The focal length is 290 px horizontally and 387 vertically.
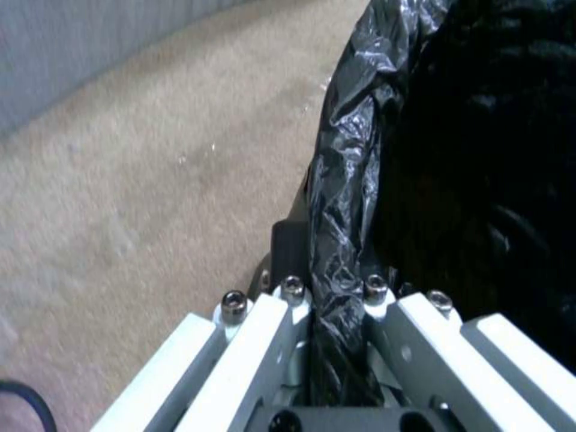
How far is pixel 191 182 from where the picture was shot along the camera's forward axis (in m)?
0.390

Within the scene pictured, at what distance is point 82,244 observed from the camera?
0.320 meters

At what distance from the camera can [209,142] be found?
42.0cm

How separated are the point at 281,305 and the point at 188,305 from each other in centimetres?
28.4

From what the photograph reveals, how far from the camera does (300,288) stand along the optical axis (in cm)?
10.0

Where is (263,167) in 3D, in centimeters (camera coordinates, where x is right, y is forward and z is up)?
(-3.7, 43.9, 5.3)

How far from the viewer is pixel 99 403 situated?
0.280m

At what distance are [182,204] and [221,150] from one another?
0.085 metres

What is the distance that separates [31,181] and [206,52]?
0.899 ft

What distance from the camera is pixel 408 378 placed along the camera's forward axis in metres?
0.082

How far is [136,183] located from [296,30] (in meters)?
0.382

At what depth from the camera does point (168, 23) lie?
433 millimetres

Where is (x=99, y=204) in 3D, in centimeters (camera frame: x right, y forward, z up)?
(-22.1, 34.1, 0.9)

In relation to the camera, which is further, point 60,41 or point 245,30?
point 245,30

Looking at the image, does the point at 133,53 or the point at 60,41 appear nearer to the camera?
the point at 60,41

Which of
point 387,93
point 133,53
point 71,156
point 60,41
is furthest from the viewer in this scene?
point 133,53

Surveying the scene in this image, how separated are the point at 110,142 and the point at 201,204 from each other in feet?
0.420

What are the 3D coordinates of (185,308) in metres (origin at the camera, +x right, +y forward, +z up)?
(-0.119, 0.340, -0.081)

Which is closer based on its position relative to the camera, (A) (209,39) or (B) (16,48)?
(B) (16,48)

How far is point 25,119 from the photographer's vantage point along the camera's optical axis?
0.329 metres

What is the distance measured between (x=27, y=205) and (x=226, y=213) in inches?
8.52

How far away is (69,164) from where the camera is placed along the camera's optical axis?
34.4 centimetres

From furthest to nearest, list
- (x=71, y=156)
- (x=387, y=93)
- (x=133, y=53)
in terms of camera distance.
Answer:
1. (x=133, y=53)
2. (x=71, y=156)
3. (x=387, y=93)
